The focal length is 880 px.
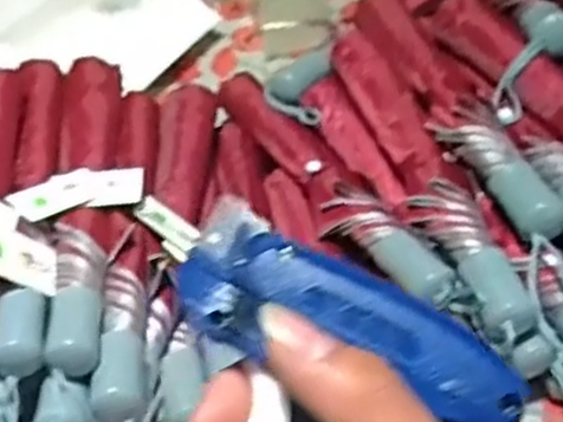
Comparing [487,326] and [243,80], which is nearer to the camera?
[487,326]

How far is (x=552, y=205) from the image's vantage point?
66.3 centimetres

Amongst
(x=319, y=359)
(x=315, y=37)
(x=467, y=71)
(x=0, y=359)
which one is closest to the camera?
(x=319, y=359)

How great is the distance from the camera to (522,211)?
0.673 m

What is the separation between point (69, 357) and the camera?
0.582 metres

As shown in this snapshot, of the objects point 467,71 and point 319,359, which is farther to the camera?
point 467,71

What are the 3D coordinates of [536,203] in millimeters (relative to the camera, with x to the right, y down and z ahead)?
(184, -5, 667)

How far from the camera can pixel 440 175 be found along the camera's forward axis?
0.703 metres

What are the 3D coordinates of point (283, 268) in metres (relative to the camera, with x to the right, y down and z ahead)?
(0.000, 0.017, 0.262)

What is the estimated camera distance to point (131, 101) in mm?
815

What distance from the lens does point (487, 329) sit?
630mm

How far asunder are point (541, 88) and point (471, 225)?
0.149 m

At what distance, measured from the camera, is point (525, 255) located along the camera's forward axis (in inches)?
26.33

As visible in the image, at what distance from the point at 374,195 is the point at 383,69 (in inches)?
5.18

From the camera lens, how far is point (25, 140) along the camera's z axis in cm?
73.3

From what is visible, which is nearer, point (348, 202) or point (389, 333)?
point (389, 333)

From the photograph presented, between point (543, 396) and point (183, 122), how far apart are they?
1.235 ft

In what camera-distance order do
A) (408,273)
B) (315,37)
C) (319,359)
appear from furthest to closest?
1. (315,37)
2. (408,273)
3. (319,359)

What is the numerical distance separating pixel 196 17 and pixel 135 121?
243mm

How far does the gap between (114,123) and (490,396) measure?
0.582 metres

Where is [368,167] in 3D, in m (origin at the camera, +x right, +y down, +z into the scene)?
(0.073, -0.037, 0.762)

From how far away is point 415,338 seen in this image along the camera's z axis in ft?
0.818
